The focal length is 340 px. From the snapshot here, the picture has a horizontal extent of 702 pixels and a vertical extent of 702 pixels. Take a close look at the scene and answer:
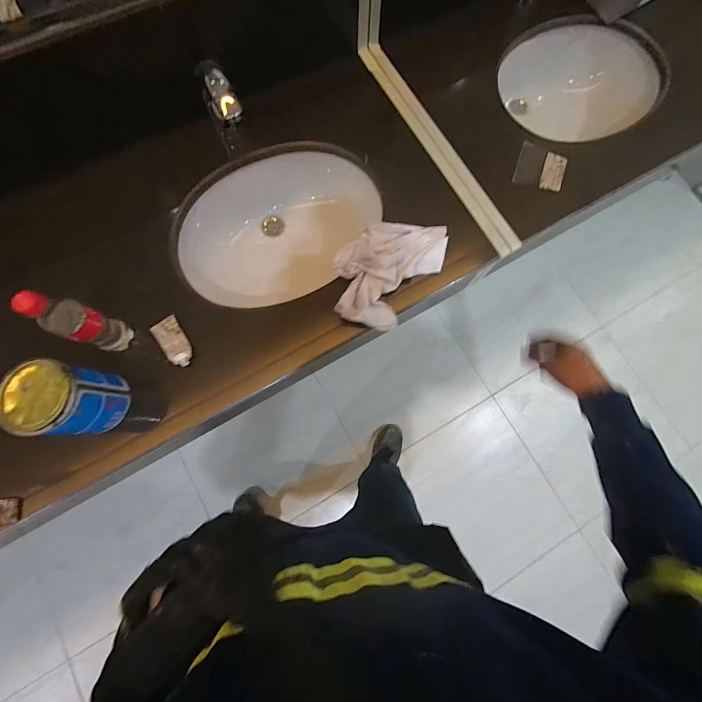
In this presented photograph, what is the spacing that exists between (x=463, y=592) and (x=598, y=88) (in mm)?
1201

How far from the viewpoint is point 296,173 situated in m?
0.873

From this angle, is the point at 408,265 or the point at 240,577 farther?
the point at 408,265

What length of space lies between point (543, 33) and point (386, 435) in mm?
1302

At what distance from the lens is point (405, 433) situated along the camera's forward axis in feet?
4.757

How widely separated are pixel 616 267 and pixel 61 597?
2.662 meters

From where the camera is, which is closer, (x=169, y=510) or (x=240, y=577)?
(x=240, y=577)

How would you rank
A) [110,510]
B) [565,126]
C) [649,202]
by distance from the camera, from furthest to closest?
[649,202], [110,510], [565,126]

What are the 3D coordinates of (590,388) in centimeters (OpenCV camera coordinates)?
(32.4, 5.0, 44.9)

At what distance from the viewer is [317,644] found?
0.269 metres

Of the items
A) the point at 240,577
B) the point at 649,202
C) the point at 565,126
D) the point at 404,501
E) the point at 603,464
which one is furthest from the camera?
the point at 649,202

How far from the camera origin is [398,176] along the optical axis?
1112 millimetres

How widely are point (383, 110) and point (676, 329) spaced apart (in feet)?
5.516

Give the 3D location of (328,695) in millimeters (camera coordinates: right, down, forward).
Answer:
(-15, 251, 251)

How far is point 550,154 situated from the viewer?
72.6cm

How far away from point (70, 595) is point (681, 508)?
1.688 meters

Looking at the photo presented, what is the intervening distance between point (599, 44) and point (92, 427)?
4.548 feet

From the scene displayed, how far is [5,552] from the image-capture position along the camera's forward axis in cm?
116.5

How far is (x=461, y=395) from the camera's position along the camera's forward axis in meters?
1.457

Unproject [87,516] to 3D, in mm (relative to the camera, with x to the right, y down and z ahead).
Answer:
(-873, 550, 1179)

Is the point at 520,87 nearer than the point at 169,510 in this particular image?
Yes

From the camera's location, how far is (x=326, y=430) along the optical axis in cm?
142.8

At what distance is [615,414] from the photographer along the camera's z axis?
16.50 inches
